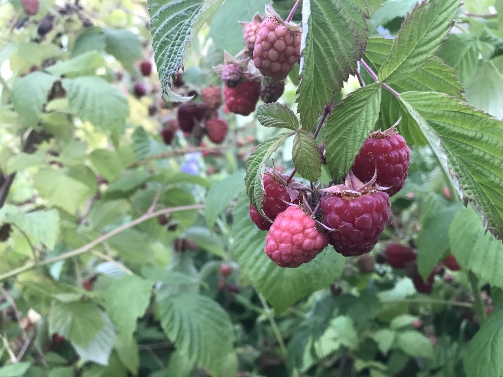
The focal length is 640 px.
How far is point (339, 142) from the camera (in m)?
0.160
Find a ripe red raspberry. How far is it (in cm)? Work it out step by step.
Pixel: (355, 221)
Edge pixels: (328, 237), (389, 201)
Apparent size = √((389 - 328)² + (237 - 201)²) = 71 px
Physical size ≈ 1.8 cm
Distance from the camera = focal length × physical size / apparent size = 640 × 1.8 / 71 = 16.2 cm
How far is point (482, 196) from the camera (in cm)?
15.1
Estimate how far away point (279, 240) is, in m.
0.167
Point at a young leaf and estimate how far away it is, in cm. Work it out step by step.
Pixel: (350, 128)
Edge pixels: (330, 174), (372, 84)
Apparent size = √((372 - 330)² + (174 - 84)²) = 99 px
Physical size ≈ 2.5 cm
Distance from the camera = focal length × physical size / apparent size = 640 × 2.5 / 99 = 16.2 cm
